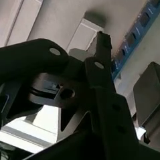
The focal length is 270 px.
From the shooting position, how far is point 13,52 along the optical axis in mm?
104

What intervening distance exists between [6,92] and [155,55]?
148mm

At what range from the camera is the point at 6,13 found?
205 millimetres

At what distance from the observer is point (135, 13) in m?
0.20

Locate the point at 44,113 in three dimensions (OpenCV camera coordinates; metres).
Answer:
(-0.033, 0.032, 0.260)

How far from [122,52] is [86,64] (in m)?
0.09

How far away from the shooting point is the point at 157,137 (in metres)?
0.12

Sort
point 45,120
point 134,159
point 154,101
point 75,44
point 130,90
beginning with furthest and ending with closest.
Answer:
point 45,120 → point 130,90 → point 75,44 → point 154,101 → point 134,159

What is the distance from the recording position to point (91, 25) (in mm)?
191

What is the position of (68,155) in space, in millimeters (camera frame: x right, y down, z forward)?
(-3, 21, 75)

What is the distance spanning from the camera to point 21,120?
0.873ft

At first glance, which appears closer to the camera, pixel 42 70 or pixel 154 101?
pixel 42 70

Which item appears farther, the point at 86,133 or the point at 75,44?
the point at 75,44

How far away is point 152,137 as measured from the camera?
12.4 cm

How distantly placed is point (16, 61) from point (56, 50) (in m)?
0.02

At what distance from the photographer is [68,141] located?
3.18 inches

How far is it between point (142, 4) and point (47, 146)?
0.566ft

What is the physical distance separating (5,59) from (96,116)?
3.9 cm

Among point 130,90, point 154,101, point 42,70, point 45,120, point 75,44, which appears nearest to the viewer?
point 42,70

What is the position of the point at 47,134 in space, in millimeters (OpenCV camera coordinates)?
(-32, 56, 273)

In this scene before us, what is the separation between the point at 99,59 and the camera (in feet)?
0.42

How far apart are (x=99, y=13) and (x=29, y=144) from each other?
0.16 metres

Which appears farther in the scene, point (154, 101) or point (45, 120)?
point (45, 120)
